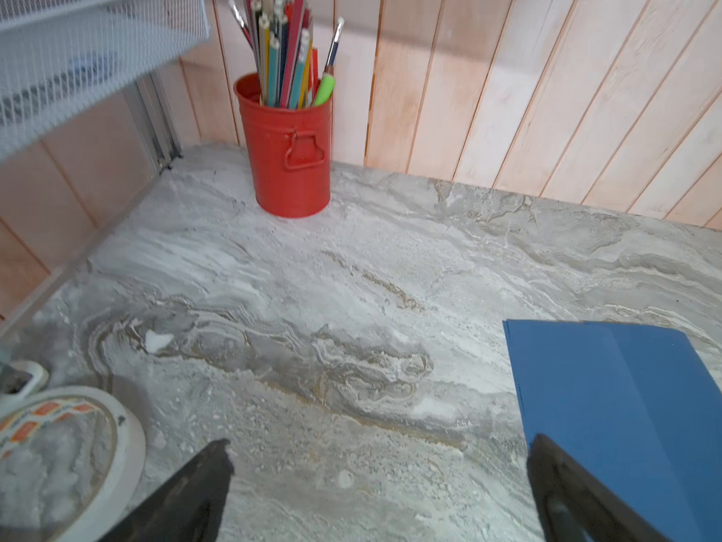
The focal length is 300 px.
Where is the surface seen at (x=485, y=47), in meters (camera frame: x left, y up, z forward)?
(-0.144, 0.240, 0.340)

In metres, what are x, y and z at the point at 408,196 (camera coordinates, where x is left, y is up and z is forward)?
(-0.064, 0.093, 0.399)

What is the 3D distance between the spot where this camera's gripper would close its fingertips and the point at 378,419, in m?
0.138

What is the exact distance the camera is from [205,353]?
0.245 metres

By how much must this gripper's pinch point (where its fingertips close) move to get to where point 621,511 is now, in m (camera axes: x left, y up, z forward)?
(-0.048, 0.003, -0.035)

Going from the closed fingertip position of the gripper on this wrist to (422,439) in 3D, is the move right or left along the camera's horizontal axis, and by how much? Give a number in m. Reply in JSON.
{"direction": "right", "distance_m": 0.039}

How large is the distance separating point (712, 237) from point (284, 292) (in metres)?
0.606

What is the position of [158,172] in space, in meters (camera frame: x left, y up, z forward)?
(0.269, 0.123, 0.424)

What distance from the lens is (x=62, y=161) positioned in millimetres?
334

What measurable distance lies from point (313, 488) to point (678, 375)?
337mm

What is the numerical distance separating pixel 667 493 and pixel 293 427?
0.900 feet

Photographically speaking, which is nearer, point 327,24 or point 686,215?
point 327,24

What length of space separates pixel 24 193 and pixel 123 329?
17.5cm

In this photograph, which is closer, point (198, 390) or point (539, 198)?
point (198, 390)

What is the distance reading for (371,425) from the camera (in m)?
0.220

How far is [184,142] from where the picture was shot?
1.468 feet

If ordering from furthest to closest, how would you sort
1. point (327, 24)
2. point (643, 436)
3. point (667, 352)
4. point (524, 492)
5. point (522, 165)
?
point (522, 165) → point (327, 24) → point (667, 352) → point (643, 436) → point (524, 492)

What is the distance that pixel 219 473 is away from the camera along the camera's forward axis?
0.299 ft

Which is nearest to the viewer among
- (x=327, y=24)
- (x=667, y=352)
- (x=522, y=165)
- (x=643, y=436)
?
(x=643, y=436)

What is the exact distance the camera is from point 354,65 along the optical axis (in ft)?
1.201

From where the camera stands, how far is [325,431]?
0.709 feet

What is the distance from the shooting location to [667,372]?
264 millimetres

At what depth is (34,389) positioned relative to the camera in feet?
0.701

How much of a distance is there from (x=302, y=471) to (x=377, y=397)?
2.69 inches

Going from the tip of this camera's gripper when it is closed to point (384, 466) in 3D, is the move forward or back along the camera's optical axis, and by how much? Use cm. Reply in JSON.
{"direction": "forward", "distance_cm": 11.0}

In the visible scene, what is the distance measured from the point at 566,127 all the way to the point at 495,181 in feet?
0.345

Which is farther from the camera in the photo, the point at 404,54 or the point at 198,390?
the point at 404,54
